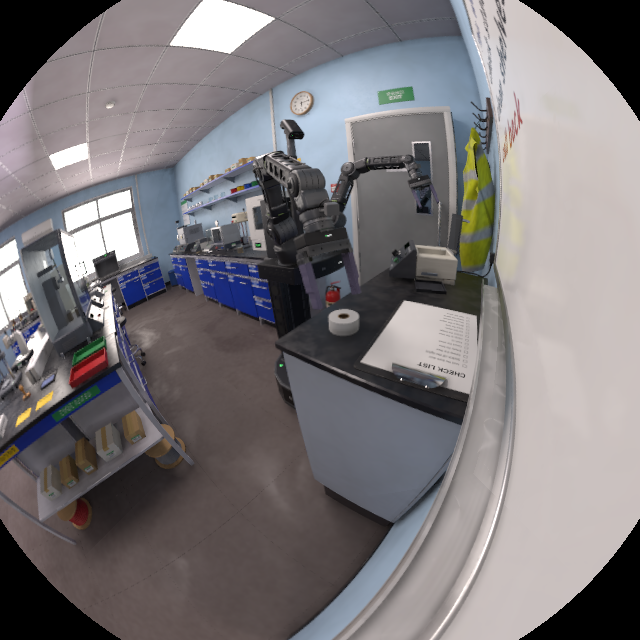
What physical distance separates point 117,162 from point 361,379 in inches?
194.16

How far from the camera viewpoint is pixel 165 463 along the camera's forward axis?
100.1cm

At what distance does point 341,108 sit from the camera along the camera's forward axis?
1456 mm

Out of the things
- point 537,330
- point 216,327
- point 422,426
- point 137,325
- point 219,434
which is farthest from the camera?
point 137,325

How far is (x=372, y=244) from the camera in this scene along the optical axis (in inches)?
74.26

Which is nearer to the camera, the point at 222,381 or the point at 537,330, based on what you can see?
the point at 537,330

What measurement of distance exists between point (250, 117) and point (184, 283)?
3149 mm

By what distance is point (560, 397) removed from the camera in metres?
0.074

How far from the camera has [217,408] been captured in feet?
4.855

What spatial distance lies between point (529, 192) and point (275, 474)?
4.738ft

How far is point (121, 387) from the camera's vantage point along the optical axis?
0.970 metres

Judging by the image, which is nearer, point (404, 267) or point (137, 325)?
point (404, 267)

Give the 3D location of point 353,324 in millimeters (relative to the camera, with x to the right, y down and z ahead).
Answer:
(71, 10, 478)

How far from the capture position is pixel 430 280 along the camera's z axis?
0.718 meters

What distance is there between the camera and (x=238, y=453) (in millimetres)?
1155

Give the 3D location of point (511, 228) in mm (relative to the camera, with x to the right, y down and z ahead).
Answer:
(398, -190, 325)

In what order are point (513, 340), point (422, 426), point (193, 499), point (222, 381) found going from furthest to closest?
point (222, 381) > point (193, 499) > point (422, 426) > point (513, 340)

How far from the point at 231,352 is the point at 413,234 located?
1.965m

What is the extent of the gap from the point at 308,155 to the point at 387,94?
1.035 metres

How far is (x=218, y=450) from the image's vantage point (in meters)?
1.164

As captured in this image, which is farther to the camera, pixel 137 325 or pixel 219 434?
pixel 137 325

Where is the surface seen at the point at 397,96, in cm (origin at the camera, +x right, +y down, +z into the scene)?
(63.6, -183.5, 113.4)

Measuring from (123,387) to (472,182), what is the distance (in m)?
2.192
